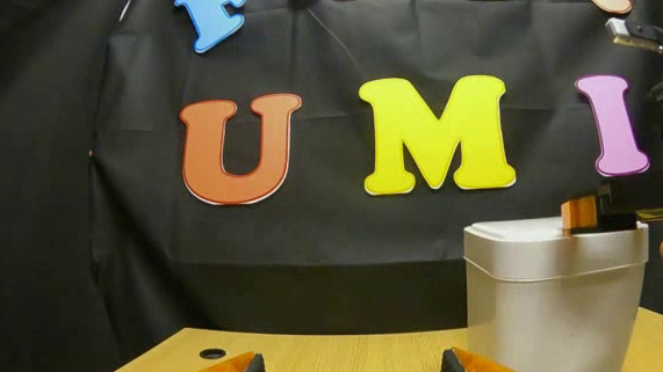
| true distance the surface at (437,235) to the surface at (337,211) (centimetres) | 21 |
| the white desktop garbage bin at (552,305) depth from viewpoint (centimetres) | 28 |
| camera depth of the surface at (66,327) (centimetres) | 62 |
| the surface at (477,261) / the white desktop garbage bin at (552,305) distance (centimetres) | 12 |
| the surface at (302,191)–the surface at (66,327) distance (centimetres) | 66 |
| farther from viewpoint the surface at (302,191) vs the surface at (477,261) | surface at (302,191) |
